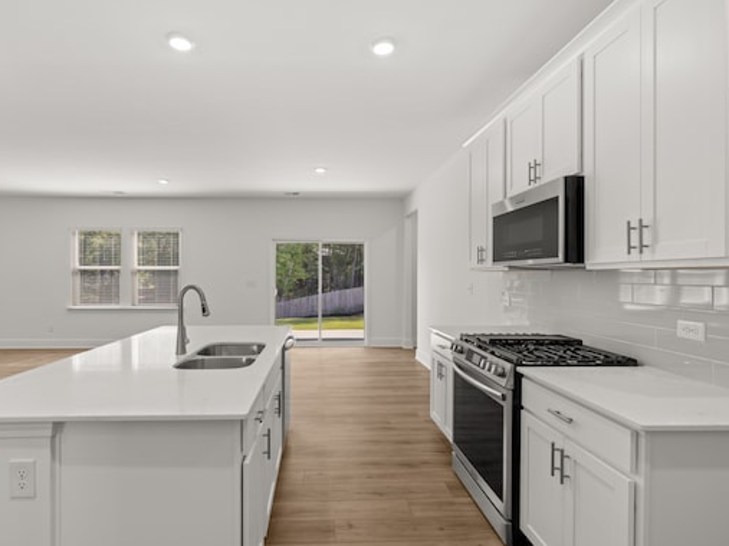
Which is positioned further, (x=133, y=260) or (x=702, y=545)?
(x=133, y=260)

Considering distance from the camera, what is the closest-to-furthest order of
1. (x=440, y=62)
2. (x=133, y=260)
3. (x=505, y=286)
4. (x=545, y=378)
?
(x=545, y=378) < (x=440, y=62) < (x=505, y=286) < (x=133, y=260)

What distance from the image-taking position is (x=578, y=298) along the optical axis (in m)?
2.84

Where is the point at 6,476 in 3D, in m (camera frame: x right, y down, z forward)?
(-1.17, 0.66, 1.35)

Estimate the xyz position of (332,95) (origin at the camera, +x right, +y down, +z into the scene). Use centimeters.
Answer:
(-25, -132, 334)

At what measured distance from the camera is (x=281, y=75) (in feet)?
9.78

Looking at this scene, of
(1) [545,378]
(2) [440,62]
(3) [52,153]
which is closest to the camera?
(1) [545,378]

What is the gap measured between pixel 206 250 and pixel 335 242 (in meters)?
2.26

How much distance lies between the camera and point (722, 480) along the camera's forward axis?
1.46 m

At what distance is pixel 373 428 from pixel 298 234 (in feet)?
15.1

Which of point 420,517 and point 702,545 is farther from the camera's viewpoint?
point 420,517

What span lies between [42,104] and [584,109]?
3814 millimetres

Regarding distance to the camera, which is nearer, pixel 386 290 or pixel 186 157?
pixel 186 157

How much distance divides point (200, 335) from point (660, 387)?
2635 millimetres

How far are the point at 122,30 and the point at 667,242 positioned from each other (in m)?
2.80

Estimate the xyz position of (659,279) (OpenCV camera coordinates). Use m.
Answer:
(1.35, 0.03, 2.18)

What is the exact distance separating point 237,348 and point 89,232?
623cm

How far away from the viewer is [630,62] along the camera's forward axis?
190cm

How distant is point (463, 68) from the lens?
117 inches

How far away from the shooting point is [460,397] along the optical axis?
2.79 metres

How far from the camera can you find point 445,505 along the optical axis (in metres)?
2.58

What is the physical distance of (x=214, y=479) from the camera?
144 cm

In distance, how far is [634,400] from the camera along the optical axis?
1.64 meters
